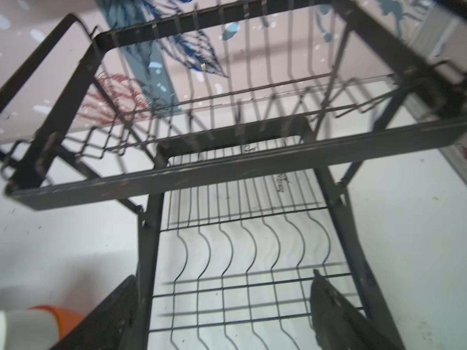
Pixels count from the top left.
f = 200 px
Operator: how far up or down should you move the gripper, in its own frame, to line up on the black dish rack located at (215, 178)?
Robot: up by 1.4 inches
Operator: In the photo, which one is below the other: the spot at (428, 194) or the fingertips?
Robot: the fingertips
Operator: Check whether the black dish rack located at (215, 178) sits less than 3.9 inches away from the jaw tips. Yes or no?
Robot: yes
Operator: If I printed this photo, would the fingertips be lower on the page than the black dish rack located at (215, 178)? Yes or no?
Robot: yes
